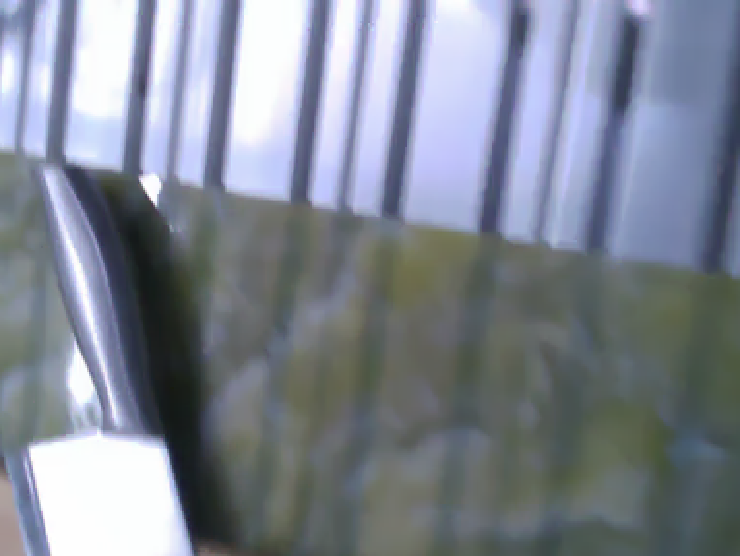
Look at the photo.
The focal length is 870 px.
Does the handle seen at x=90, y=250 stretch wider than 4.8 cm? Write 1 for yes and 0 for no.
0
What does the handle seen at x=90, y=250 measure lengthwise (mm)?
Best guess, 113 mm.
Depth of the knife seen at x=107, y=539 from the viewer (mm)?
The depth is 371 mm.
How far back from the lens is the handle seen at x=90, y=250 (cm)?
About 35.9 cm.
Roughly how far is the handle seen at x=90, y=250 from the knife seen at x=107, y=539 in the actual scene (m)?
That's roughly 0.121 m.
